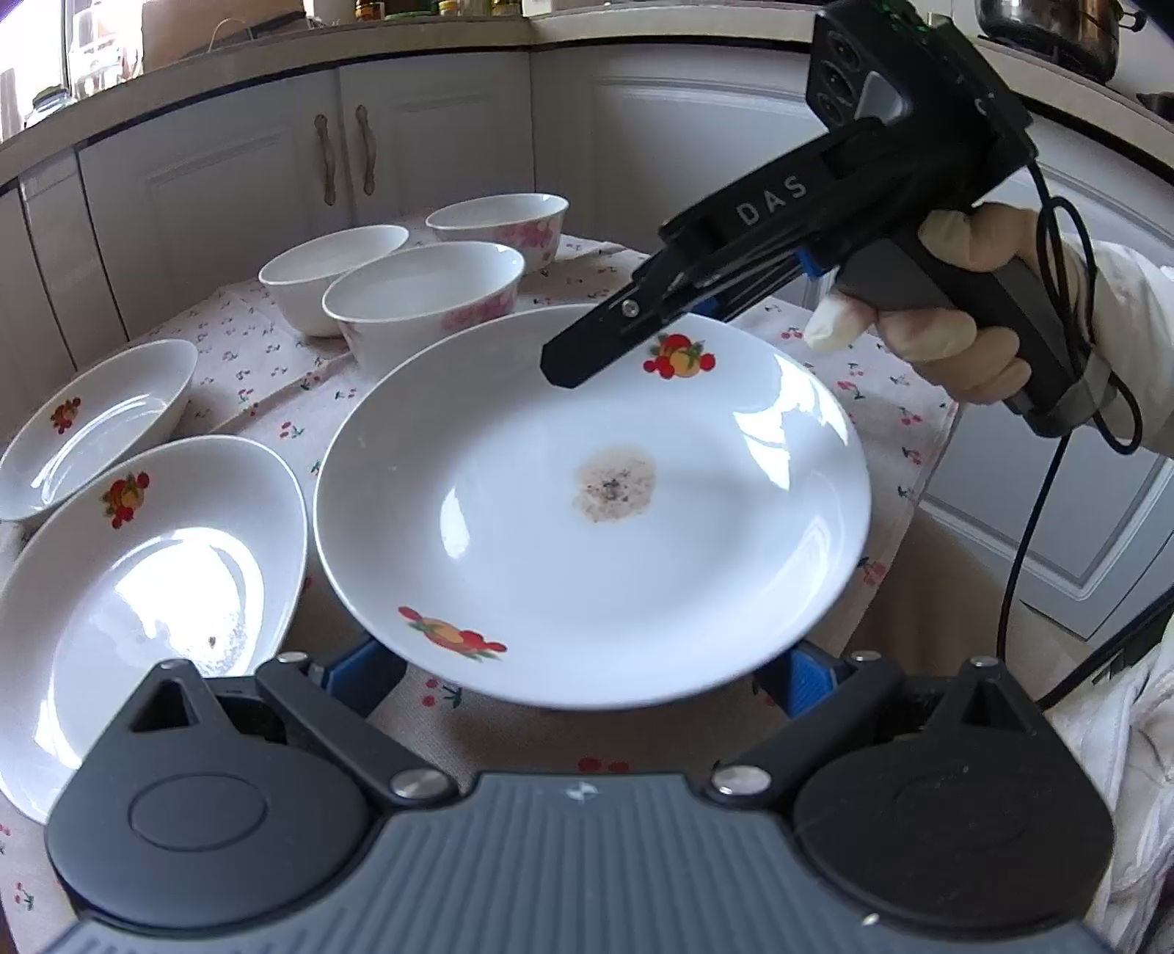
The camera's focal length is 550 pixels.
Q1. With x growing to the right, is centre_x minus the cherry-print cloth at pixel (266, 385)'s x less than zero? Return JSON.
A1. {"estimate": "no"}

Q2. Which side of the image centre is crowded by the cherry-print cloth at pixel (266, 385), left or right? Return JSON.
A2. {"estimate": "left"}

